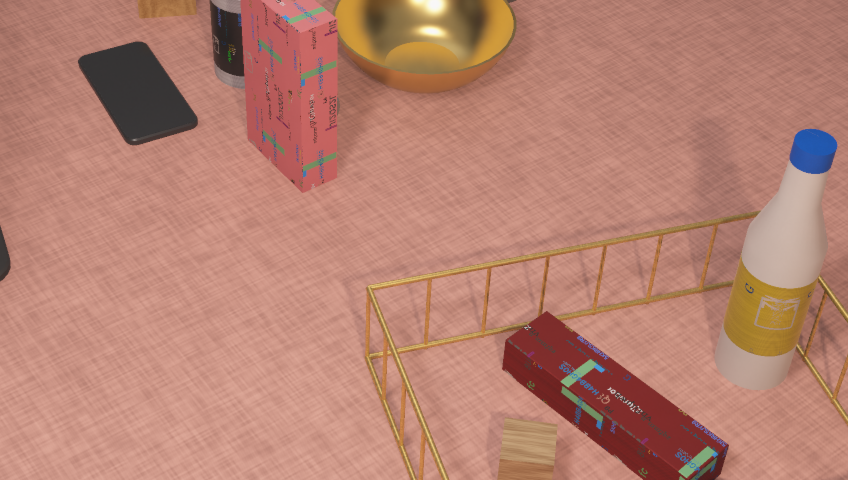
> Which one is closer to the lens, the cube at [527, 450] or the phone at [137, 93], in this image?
The cube
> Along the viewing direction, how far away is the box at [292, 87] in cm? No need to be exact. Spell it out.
One hundred twenty-three centimetres
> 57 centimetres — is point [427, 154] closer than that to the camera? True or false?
False
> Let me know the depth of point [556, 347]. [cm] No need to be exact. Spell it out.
One hundred twelve centimetres
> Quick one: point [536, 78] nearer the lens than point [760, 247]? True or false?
False
